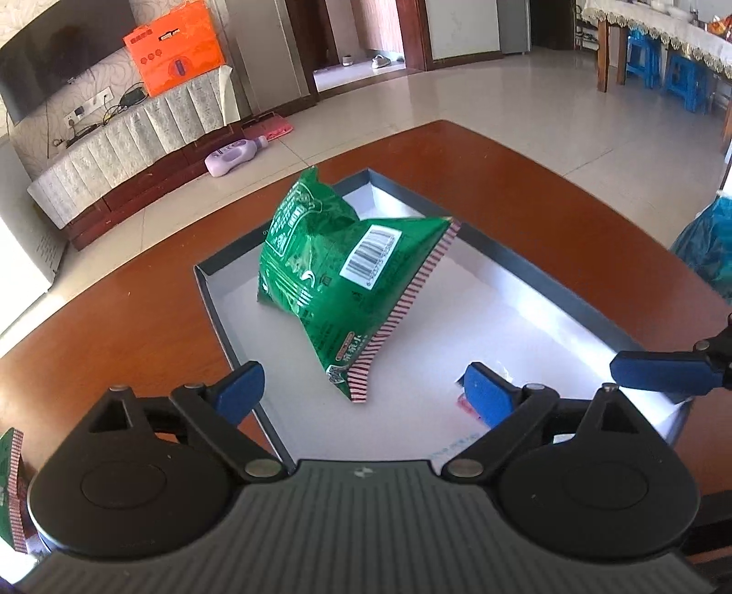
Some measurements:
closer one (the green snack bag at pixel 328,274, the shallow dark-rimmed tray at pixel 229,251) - The green snack bag
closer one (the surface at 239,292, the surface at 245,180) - The surface at 239,292
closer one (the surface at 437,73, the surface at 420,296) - The surface at 420,296
